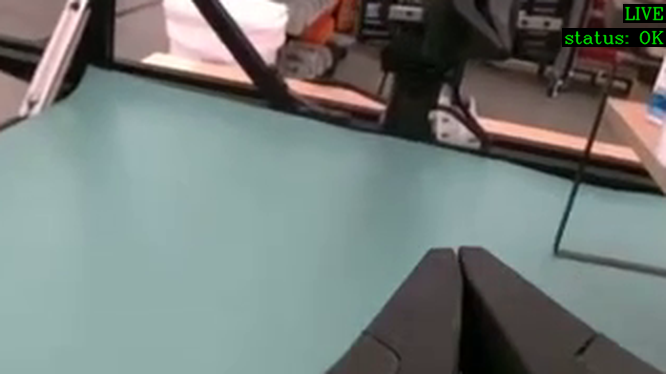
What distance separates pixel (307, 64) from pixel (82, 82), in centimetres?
262.3
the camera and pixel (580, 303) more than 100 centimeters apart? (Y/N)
N
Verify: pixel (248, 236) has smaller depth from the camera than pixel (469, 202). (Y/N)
Y
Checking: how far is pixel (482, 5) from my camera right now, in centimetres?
53.0
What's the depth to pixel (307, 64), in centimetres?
333.5
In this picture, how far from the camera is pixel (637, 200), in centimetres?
71.2
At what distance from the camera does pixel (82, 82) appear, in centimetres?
76.2
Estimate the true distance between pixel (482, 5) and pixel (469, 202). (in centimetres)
19.9
